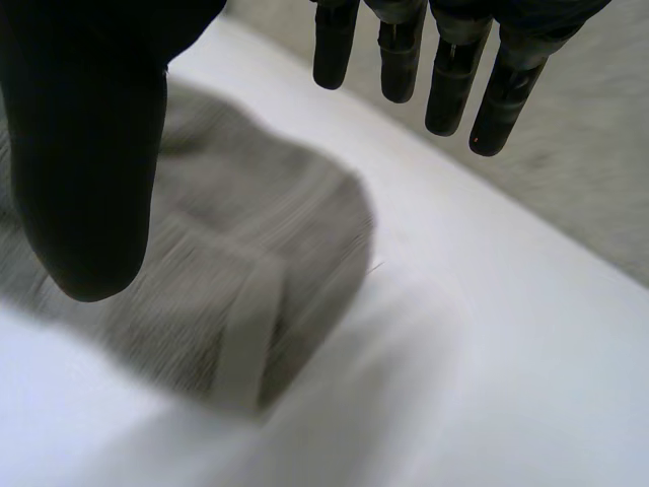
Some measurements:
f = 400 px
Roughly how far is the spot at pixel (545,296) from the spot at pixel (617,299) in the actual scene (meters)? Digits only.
0.124
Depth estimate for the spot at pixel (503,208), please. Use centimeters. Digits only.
57.5
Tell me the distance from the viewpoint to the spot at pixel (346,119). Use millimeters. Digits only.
631
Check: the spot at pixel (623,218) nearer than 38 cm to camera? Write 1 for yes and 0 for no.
0
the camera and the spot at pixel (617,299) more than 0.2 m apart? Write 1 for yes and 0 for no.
1
